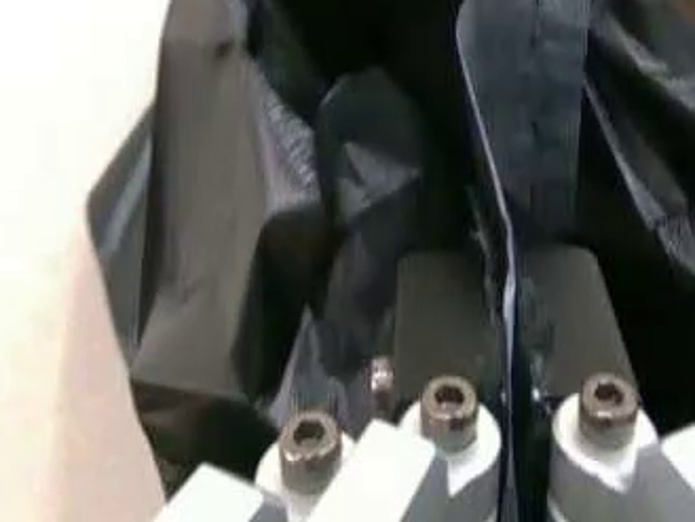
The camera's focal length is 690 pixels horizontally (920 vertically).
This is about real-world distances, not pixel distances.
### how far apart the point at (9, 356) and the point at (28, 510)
56 millimetres.

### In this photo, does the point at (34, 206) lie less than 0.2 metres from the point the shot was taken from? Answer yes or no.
No.

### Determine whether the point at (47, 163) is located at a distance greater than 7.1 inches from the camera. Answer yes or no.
Yes.

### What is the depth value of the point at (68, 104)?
303 millimetres.

